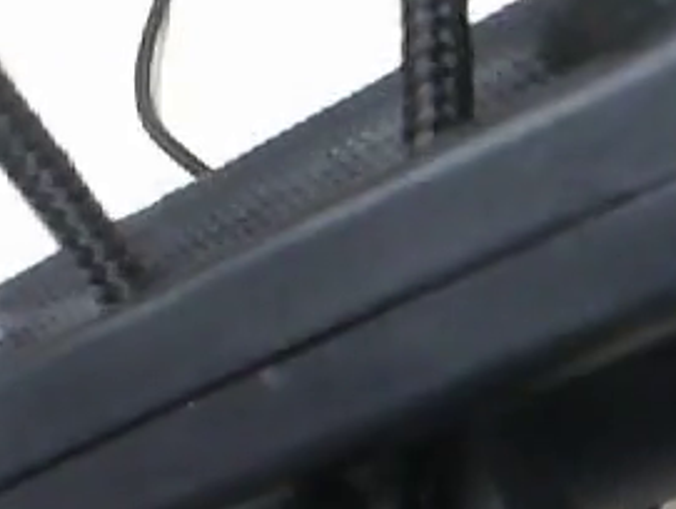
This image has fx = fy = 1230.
Pixel x=253, y=83 appears at a camera distance of 45.1cm.
Looking through the camera, pixel x=43, y=53 is about 55.7cm away.
Pixel x=487, y=500 lies at roughly 9.9cm from the camera.
Seen from the camera, pixel x=288, y=31 lies at a depth of 45.6cm.
